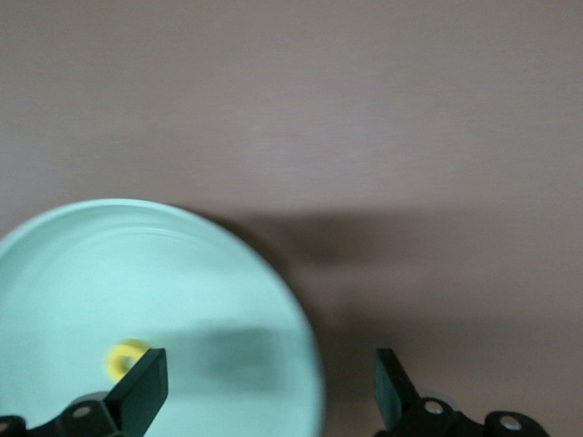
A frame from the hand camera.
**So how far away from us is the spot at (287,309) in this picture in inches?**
7.0 in

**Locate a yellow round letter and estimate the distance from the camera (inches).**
(126,354), 7.8 in

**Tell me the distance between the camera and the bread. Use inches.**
I don't see the bread anywhere in the frame.

